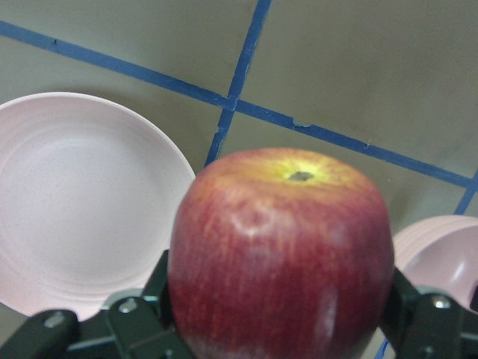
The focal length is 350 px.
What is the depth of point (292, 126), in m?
0.300
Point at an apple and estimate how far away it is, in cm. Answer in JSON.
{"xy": [281, 262], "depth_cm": 9.6}
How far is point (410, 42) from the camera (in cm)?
28.9
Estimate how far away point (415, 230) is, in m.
0.302
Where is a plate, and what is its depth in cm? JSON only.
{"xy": [95, 182], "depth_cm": 29.3}
